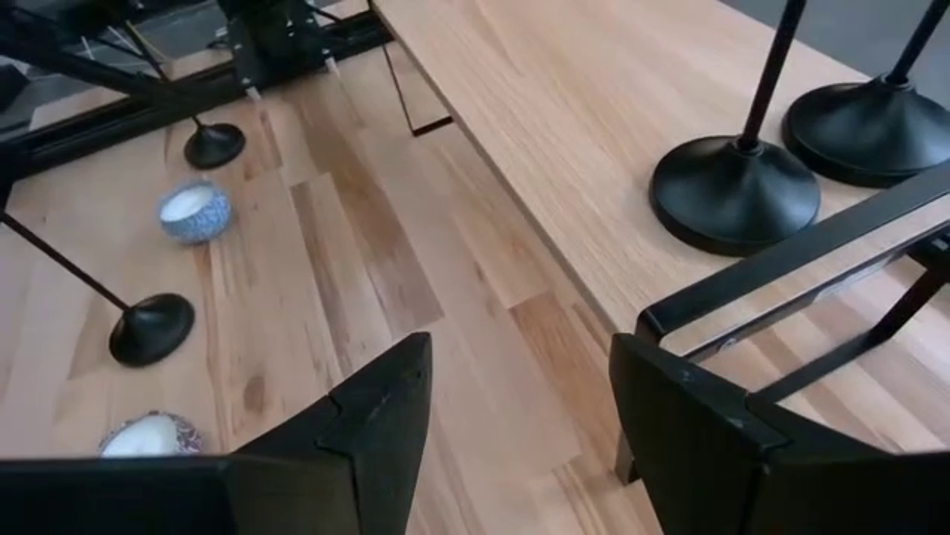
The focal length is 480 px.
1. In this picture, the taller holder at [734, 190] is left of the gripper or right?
right
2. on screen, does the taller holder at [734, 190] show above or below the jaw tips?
Above.
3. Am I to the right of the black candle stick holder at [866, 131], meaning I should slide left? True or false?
False.
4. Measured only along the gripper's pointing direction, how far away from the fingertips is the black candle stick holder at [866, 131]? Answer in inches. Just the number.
4.7
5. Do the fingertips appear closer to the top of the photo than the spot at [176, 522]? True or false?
True.
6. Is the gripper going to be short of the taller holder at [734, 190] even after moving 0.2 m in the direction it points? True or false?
False.
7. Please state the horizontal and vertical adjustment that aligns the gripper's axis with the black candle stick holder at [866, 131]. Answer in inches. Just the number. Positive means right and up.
(6.1, 1.5)
